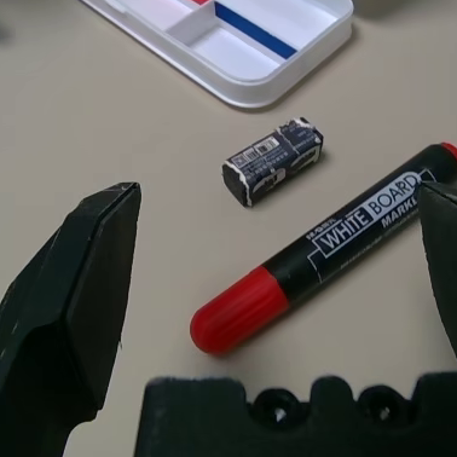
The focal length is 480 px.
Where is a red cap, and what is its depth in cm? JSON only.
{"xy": [241, 311], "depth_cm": 15.7}
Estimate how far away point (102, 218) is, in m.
0.10
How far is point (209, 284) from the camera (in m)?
0.18
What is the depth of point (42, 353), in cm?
7.3
